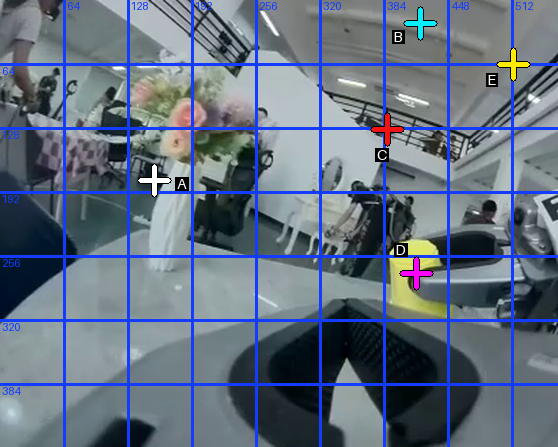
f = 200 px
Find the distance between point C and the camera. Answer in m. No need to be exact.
Roughly 4.6 meters from the viewpoint.
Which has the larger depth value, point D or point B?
It would be point B.
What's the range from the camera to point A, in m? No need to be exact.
That's 3.6 meters.
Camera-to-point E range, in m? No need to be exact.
Somewhere near 1.6 meters.
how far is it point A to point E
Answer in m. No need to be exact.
Just about 7.6 meters.
